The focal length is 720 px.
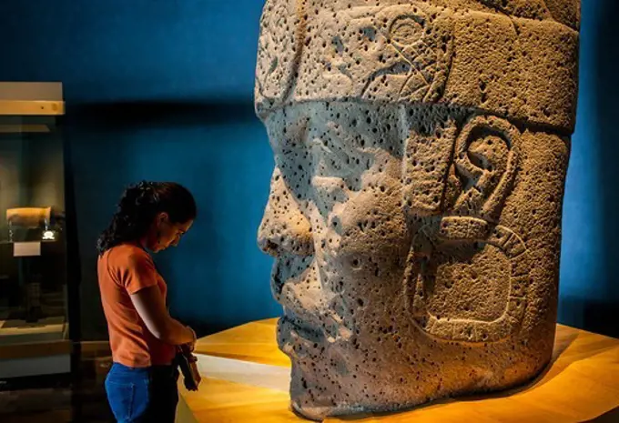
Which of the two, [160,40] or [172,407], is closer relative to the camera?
[172,407]

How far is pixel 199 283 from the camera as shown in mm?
4086

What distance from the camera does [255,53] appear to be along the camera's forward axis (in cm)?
409

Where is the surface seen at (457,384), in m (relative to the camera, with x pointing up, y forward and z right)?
(-0.52, 2.18, 0.45)

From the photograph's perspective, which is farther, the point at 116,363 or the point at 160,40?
the point at 160,40

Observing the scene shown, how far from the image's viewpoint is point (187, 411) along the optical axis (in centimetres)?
246

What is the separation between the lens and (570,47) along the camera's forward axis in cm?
223

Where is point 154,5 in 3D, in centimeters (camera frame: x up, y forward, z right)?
(112, 395, -85)

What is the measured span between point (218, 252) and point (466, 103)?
236 cm

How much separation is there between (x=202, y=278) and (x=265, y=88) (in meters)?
1.98

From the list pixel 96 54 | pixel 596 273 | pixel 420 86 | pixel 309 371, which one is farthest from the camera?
pixel 96 54

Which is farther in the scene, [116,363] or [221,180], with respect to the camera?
[221,180]

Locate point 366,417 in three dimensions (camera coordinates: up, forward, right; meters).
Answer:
(-0.62, 2.17, 0.17)

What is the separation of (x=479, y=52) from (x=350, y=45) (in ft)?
1.19

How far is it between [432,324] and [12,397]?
2.44 meters

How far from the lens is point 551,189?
7.13 feet

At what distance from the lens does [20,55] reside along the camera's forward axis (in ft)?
12.4

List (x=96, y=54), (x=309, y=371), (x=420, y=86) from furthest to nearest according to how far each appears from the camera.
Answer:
1. (x=96, y=54)
2. (x=309, y=371)
3. (x=420, y=86)

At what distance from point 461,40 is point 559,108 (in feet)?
1.37

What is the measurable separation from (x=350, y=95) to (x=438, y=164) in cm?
31

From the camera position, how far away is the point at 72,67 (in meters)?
3.83

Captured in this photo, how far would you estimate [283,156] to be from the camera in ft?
7.86

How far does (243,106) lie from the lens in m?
4.10
